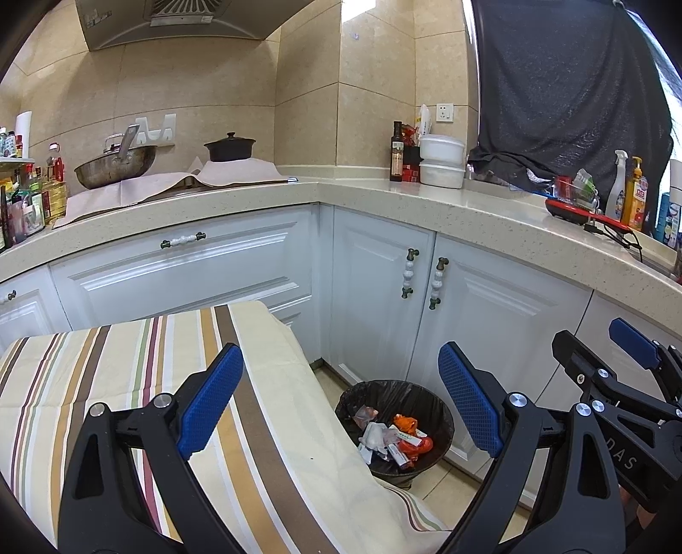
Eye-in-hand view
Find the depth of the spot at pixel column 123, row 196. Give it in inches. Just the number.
19.0
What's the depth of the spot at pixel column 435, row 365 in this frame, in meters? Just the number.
0.604
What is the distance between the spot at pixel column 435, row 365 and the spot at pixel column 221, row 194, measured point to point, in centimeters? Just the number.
67.5
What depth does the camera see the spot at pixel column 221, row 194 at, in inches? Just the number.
22.6
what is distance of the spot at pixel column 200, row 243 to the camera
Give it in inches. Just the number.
23.6
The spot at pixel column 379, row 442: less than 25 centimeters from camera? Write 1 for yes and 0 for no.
0
